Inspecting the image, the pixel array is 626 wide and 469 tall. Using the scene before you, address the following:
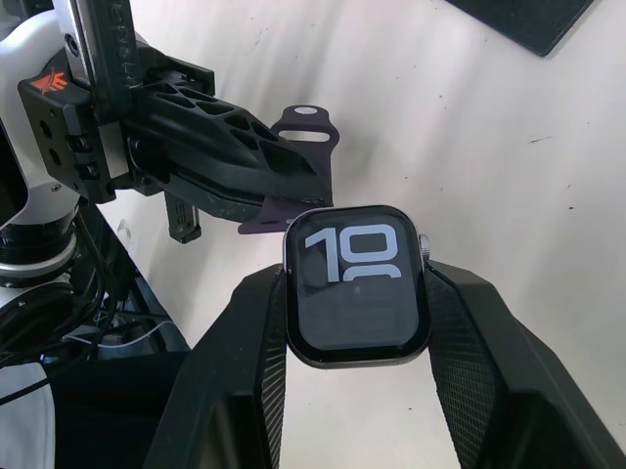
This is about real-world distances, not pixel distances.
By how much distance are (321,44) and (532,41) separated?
0.121m

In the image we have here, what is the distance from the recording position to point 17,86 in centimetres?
13.2

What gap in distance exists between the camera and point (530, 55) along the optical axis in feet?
0.471

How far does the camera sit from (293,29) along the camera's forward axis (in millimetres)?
245

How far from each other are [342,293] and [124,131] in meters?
0.092

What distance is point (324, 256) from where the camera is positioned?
0.096 meters

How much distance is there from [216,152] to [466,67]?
115 millimetres

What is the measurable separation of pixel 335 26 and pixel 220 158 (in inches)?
5.92

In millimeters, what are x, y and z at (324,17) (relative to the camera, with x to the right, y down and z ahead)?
(6, -129, 227)

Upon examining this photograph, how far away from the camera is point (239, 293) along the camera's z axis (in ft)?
0.267

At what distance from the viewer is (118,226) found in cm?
42.7

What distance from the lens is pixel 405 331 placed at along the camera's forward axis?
3.46 inches

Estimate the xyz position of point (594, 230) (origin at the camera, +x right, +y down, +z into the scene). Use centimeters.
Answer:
(9.1, -0.1, 12.4)

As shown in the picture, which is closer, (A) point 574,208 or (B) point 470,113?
(A) point 574,208

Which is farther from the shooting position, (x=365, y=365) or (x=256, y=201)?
(x=256, y=201)

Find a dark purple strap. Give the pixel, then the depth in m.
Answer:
[319,153], 0.149 m

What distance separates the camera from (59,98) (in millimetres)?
116

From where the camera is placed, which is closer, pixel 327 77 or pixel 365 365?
pixel 365 365
